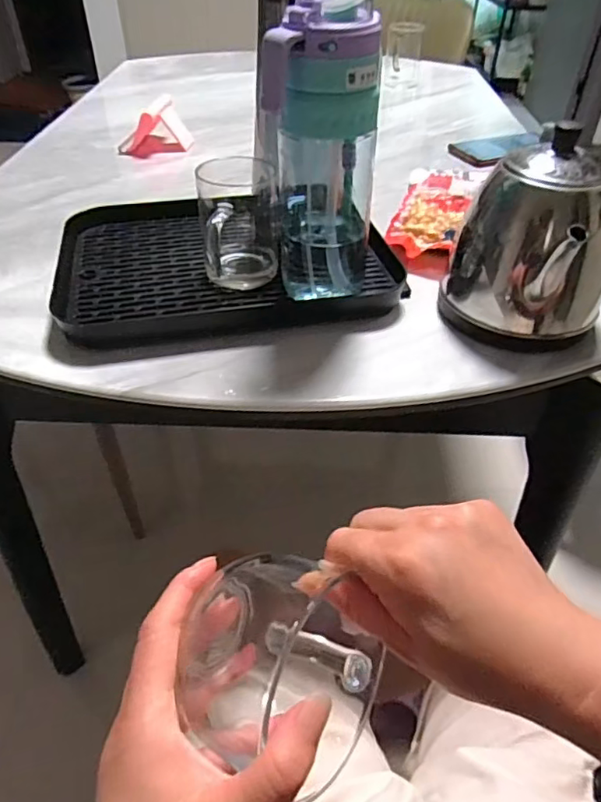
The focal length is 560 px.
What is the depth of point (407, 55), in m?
1.08
